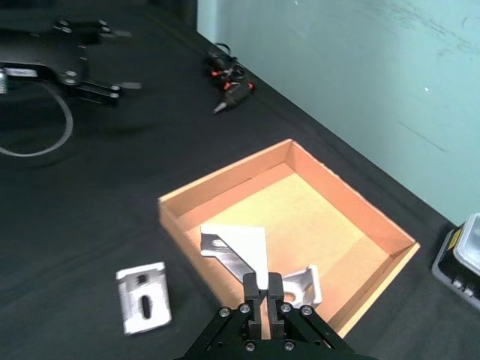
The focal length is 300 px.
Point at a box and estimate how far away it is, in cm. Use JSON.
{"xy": [317, 221], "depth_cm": 36.3}
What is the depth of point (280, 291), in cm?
14.4
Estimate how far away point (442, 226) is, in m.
0.403
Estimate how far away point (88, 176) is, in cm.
34.6
